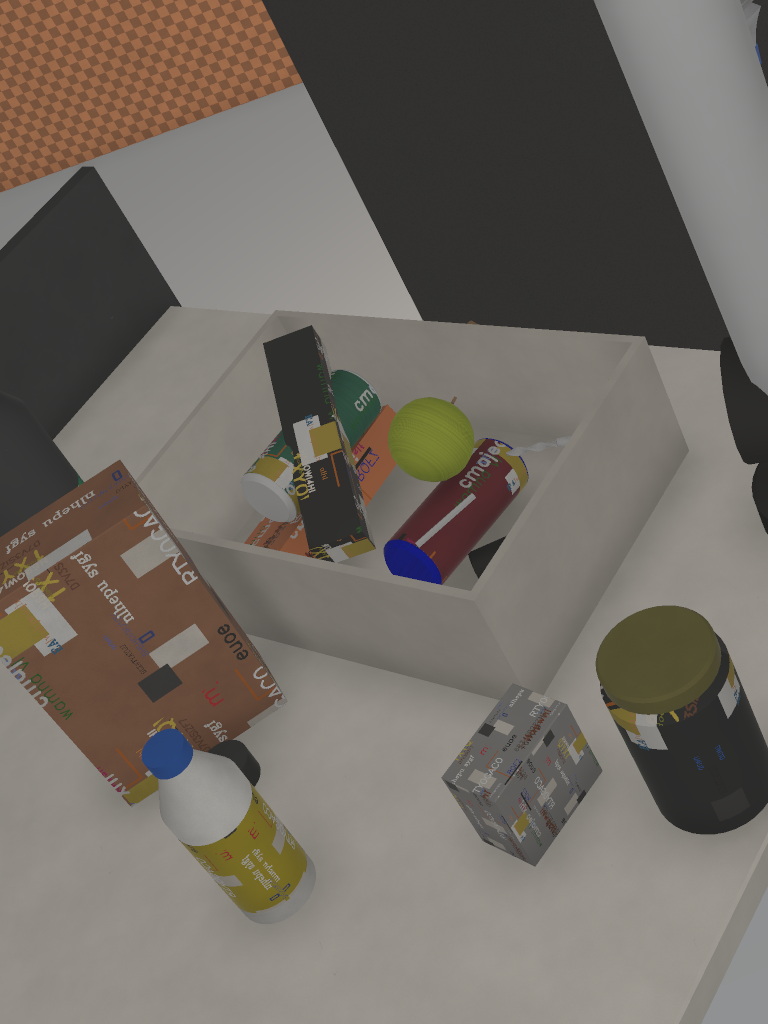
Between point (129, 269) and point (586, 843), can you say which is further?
point (129, 269)

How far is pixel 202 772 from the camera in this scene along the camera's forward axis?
0.97 m

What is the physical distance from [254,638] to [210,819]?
0.30 meters

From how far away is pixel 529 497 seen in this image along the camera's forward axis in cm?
124.1

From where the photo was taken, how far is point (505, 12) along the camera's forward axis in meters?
1.59

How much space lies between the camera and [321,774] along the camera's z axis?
1.13 m

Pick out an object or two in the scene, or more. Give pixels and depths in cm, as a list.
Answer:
- box (318,447): 120.0 cm

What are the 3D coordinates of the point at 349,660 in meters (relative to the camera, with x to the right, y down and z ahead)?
(-0.027, 0.116, 1.198)

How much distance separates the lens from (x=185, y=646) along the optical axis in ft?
3.69

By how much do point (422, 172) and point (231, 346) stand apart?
0.40m

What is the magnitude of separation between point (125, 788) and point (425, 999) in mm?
321

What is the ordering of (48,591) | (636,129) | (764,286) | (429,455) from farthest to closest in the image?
1. (636,129)
2. (429,455)
3. (48,591)
4. (764,286)

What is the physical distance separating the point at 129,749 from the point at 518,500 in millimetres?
366

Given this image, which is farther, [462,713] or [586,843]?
[462,713]

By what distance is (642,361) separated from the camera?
113.5 centimetres

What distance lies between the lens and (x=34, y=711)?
1.31 meters

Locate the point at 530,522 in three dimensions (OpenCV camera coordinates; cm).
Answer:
(10.0, 0.7, 105.1)

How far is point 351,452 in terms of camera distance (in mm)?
1230
